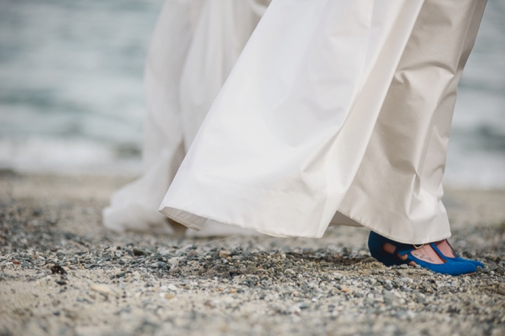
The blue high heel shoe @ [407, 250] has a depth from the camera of 1.42 m.
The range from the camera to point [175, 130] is 1.90 m.
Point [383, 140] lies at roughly 1.35 m from the camera.
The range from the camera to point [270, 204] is 1.20 m.
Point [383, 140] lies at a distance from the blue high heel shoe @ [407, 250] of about 0.24 m.
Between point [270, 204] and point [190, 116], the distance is 0.62 m.
